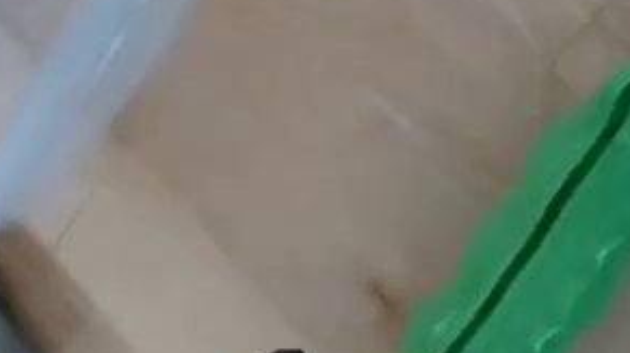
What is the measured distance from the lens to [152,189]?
0.202 meters

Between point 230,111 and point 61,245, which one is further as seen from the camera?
point 61,245

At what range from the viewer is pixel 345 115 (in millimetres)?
172

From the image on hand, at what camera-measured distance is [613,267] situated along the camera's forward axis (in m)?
0.125

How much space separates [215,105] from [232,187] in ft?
0.070

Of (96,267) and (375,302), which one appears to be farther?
(96,267)

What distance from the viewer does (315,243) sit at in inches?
7.17

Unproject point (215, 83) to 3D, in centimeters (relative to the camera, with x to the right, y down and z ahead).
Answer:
(-2.4, -2.3, 18.7)

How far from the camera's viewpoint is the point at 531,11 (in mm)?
148

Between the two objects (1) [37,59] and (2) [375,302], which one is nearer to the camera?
(2) [375,302]

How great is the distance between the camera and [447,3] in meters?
0.156

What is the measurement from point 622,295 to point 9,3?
0.178m

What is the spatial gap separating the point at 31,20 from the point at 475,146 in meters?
0.127

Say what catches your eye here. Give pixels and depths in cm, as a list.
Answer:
- bumpy green pod (542, 265): 12.8 cm

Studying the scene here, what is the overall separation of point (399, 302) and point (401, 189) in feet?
0.095

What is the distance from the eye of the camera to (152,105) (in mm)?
196

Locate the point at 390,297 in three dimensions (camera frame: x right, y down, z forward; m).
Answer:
(0.019, 0.031, 0.175)

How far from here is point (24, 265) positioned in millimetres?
230
